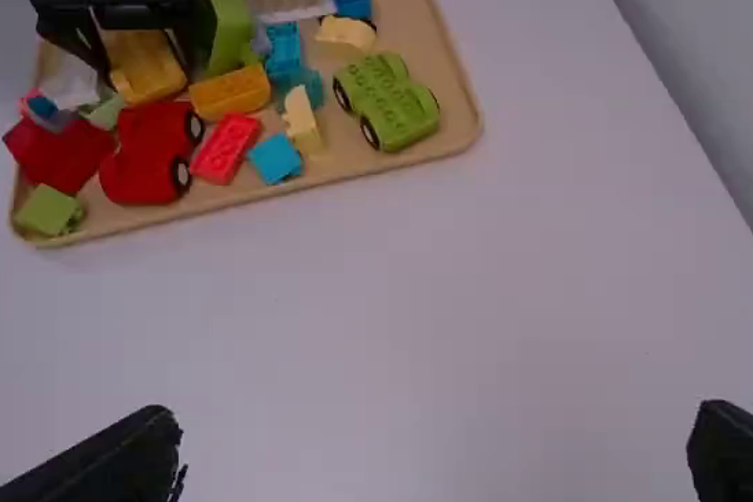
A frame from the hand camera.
The distance from the fingertips to the red car at 144,162 is 39.9 centimeters.
Relative to the gripper, the green car at 392,106 is on the left.
The estimated depth of the green car at 392,106 from the camera is 43.4 centimeters.
